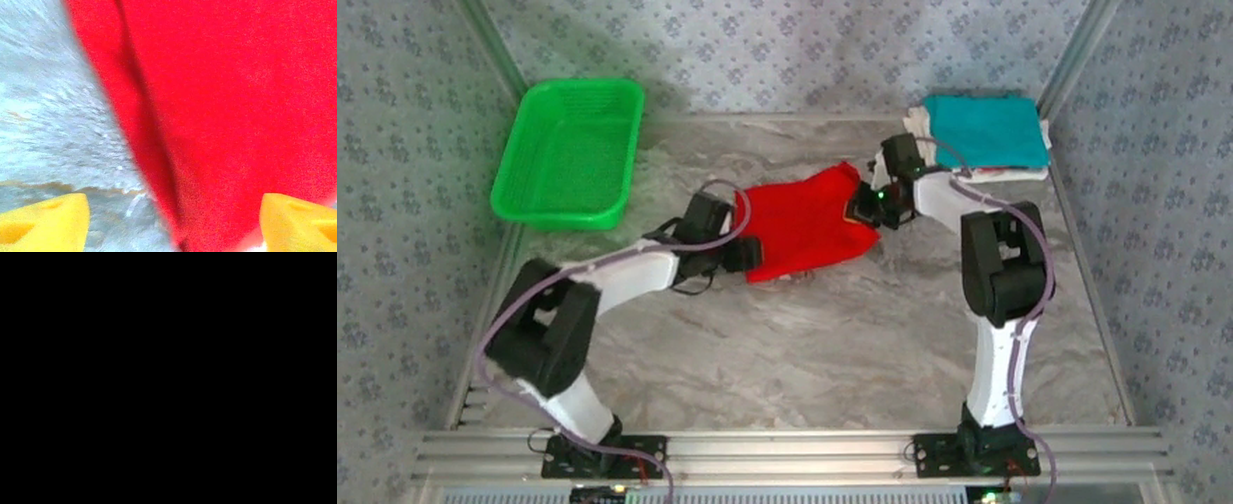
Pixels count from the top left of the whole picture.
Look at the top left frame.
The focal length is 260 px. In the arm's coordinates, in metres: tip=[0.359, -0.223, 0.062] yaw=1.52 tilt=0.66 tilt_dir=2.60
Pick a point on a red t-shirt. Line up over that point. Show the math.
Red t-shirt: pixel (234, 83)
Going straight down, the gripper lands at: (145, 188)
Gap right in the picture ≈ 0.048 m
Gap up in the picture ≈ 0.057 m
Picture right, in the arm's axes = (cos(yaw), sin(yaw)) = (cos(1.52), sin(1.52)) = (0.051, 0.999)
Picture up, in the arm's axes = (-sin(yaw), cos(yaw)) = (-0.999, 0.051)
Move = gap right × picture right + gap up × picture up = 0.048 × (0.051, 0.999) + 0.057 × (-0.999, 0.051) = (-0.054, 0.051) m
Goal = tip + move = (0.359, -0.223) + (-0.054, 0.051) = (0.305, -0.172) m
Length of the move = √((-0.054)² + 0.051²) = 0.074 m
Lined up already (within 0.02 m)? 0.074 ≥ 0.02, so no
